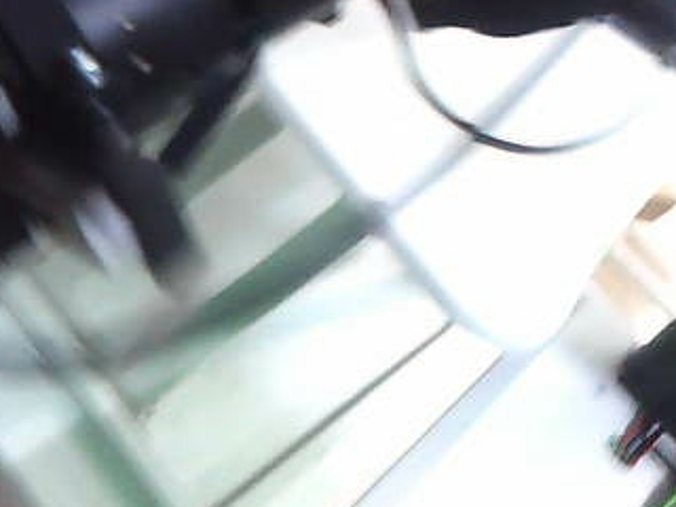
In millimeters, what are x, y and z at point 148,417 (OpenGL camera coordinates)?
(-152, -131, -791)

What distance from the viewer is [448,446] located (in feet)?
1.55

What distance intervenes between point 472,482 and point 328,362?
0.47 m

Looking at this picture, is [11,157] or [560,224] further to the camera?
[560,224]

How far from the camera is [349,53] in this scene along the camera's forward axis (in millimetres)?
545

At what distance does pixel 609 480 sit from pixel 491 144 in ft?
0.66

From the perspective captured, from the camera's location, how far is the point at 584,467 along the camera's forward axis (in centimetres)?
52.0

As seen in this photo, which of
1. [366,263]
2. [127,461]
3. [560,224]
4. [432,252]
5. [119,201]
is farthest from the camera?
[366,263]

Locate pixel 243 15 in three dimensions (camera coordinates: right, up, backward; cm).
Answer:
(-2.2, 5.6, -22.4)

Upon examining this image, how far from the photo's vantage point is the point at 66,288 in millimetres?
814

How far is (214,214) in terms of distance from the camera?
91.2 centimetres

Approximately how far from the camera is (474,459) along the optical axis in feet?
1.57

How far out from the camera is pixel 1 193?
18.0 centimetres

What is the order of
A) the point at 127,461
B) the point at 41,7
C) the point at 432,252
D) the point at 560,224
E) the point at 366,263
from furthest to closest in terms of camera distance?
the point at 366,263, the point at 127,461, the point at 560,224, the point at 432,252, the point at 41,7

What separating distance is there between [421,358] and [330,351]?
0.10 meters

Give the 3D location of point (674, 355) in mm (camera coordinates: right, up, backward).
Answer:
(183, -56, -521)

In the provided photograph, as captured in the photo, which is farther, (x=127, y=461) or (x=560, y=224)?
(x=127, y=461)

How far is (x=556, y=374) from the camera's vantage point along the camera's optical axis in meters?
0.54

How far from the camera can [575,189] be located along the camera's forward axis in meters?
0.59

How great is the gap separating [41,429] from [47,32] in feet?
2.00

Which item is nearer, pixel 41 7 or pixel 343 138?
pixel 41 7

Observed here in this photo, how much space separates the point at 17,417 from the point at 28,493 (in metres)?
0.06

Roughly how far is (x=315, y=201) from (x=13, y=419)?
0.41 metres
